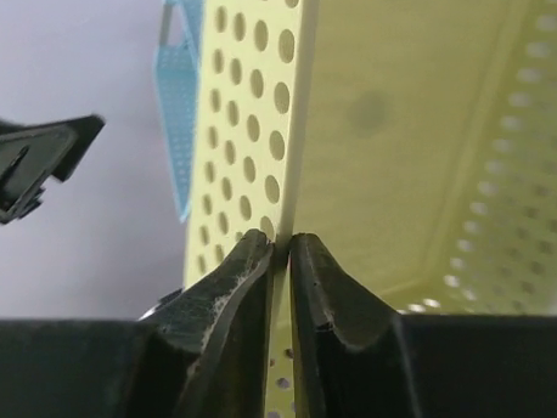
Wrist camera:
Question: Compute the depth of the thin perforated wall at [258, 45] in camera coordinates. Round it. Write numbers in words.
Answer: fourteen centimetres

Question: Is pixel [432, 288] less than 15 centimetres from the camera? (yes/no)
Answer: no

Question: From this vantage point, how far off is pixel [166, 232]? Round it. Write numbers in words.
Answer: ninety-one centimetres

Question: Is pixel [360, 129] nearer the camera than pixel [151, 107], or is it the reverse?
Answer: pixel [360, 129]

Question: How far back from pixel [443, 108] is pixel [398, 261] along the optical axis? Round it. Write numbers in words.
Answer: four centimetres

